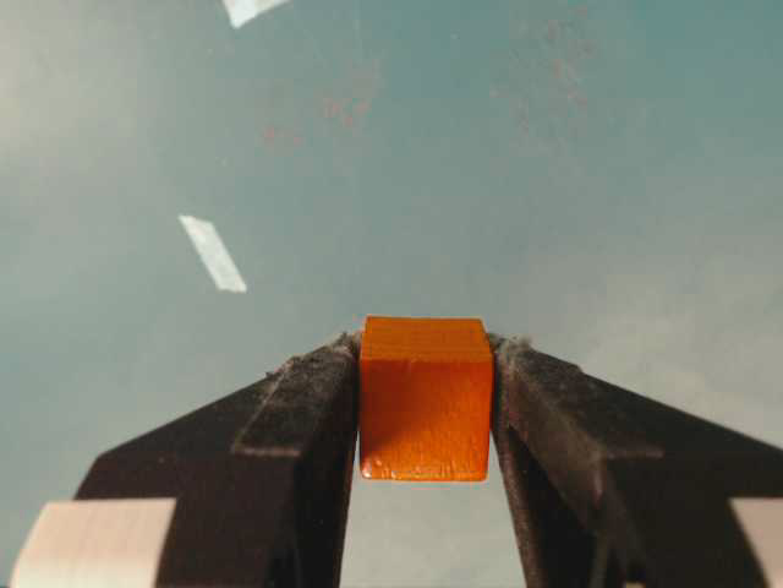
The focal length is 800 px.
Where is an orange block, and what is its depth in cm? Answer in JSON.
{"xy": [425, 410], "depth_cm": 12.8}
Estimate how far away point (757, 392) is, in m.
0.332
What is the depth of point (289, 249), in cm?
31.4
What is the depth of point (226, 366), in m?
0.330
